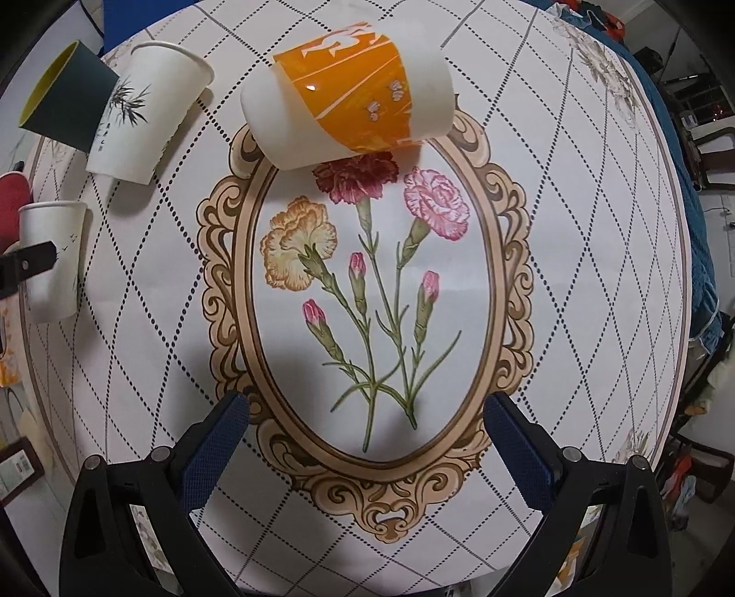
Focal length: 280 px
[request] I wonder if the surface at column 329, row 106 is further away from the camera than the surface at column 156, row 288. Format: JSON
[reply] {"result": false}
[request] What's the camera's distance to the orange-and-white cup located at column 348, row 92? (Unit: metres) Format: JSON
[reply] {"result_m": 0.086}
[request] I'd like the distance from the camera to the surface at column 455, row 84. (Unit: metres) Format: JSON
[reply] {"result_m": 0.149}
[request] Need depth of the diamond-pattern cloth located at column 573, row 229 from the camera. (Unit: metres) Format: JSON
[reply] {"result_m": 0.165}
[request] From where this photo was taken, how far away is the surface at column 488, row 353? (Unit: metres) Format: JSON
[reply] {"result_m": 0.170}
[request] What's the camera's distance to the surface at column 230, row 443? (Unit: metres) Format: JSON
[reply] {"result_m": 0.092}
